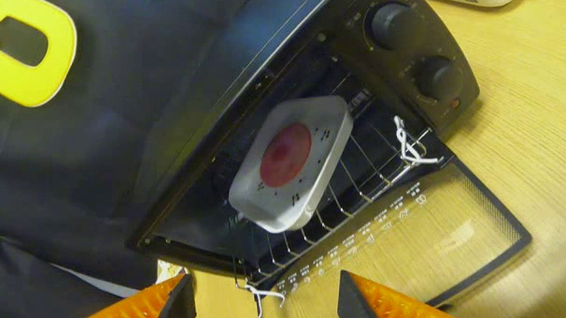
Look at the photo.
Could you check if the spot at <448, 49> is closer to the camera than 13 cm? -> No
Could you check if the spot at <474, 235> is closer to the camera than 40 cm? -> Yes
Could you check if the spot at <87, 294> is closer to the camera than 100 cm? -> Yes
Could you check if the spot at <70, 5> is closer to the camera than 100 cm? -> Yes
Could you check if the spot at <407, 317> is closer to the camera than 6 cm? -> No
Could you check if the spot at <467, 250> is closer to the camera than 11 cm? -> No
